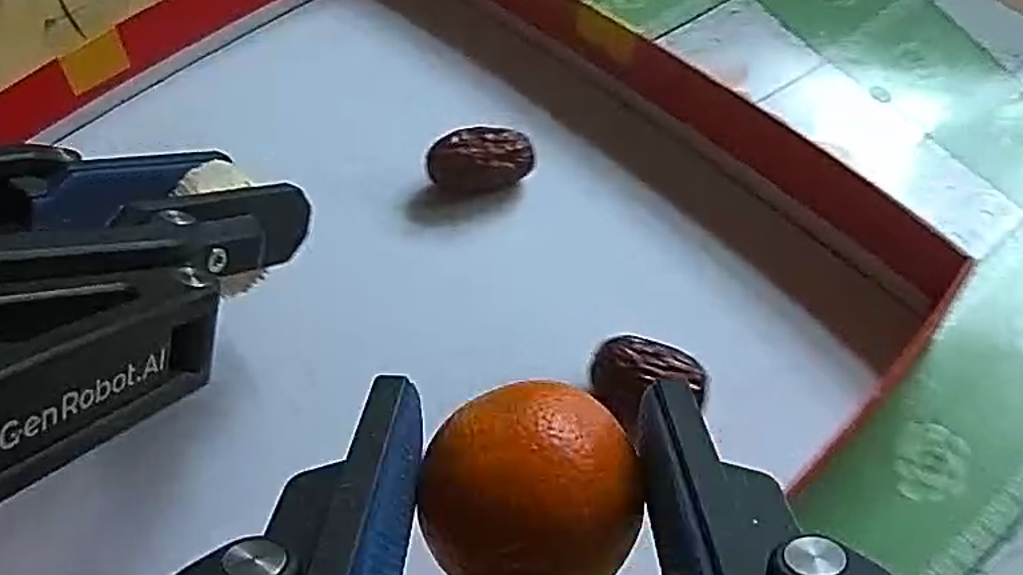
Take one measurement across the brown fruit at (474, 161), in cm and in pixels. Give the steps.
Real span ~ 3.1 cm
Opposite edges: (426, 161), (534, 161)
Span in pixels = 534 - 426 = 108 px
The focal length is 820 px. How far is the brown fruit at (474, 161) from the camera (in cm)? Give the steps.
Distance from the camera = focal length * real span / span in pixels = 820 * 3.1 / 108 = 23.5 cm
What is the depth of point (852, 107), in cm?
27.2
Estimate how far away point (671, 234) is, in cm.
22.9
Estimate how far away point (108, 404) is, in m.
0.104
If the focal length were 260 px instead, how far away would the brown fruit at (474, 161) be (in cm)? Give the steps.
Distance from the camera = focal length * real span / span in pixels = 260 * 3.1 / 108 = 7.5 cm
